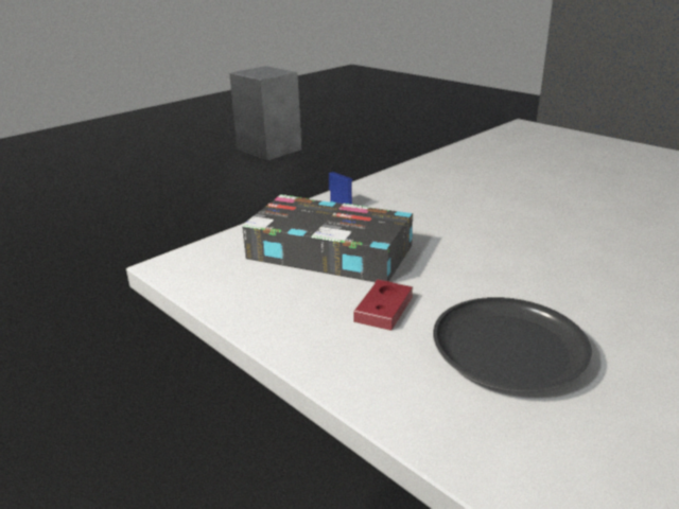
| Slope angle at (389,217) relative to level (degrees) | 0° |
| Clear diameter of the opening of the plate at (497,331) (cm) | 14.5 cm |
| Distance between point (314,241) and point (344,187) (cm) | 19.1 cm |
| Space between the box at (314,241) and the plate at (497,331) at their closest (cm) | 10.0 cm |
